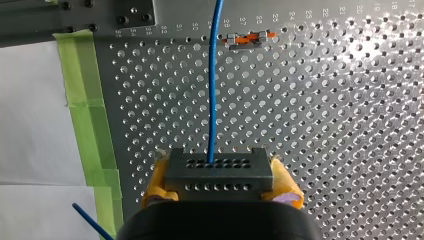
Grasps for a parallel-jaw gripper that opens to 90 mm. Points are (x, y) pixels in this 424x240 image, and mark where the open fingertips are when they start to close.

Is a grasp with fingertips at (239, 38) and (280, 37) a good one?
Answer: No

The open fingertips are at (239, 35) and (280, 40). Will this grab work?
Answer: No

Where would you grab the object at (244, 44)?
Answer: [[247, 20], [250, 61]]

